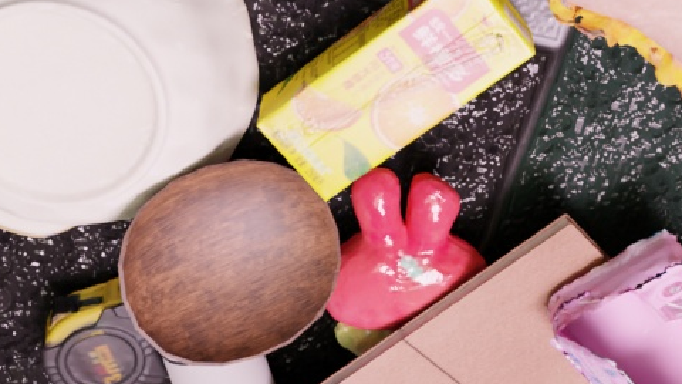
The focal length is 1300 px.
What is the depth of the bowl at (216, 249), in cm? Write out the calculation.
Edges: (119, 262), (340, 262)
True span ≈ 11.4 cm
Span in the image = 340 - 119 = 221 px
Depth = focal length · true span / span in the image = 1300 · 11.4 / 221 = 67.1 cm
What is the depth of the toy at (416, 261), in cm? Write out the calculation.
Edges: (327, 303), (459, 208)
True span ≈ 8.7 cm
Span in the image = √((459 - 327)² + (303 - 208)²) = 163 px
Depth = focal length · true span / span in the image = 1300 · 8.7 / 163 = 69.4 cm
